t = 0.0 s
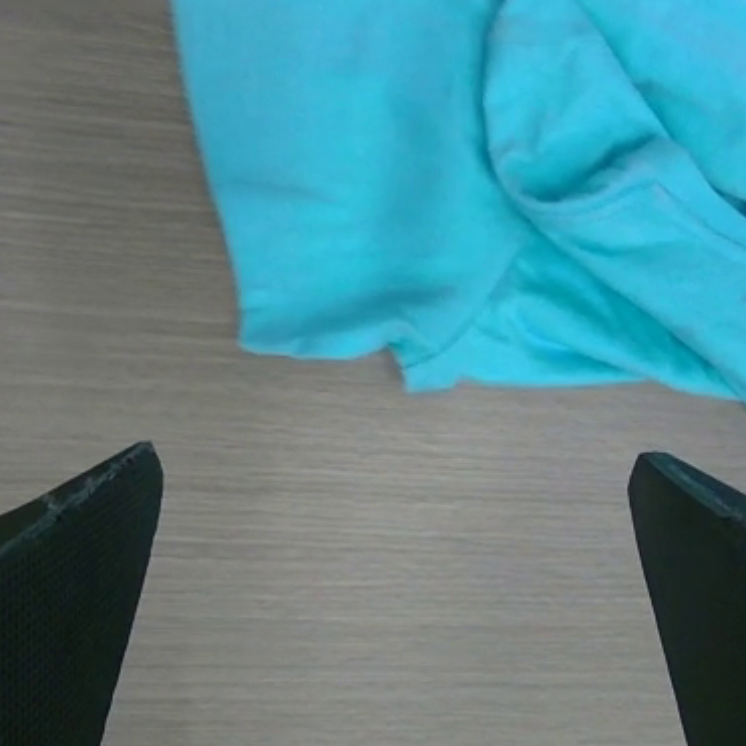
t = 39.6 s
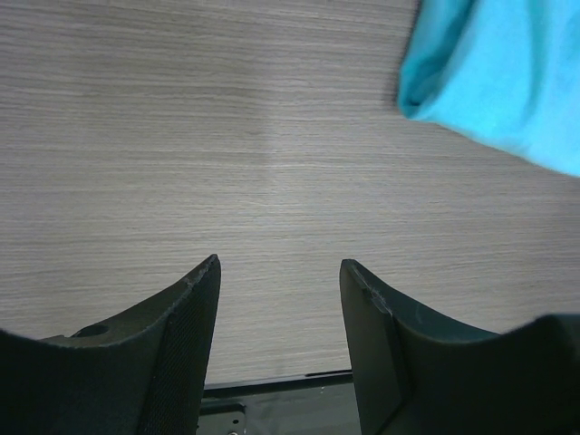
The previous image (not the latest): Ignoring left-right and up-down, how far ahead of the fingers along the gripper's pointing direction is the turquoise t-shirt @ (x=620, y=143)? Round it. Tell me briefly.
I'd say 0.19m.
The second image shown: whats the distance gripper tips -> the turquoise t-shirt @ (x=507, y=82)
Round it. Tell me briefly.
About 0.23m straight-line.
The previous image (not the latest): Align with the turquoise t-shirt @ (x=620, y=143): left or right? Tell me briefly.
I'd say right.
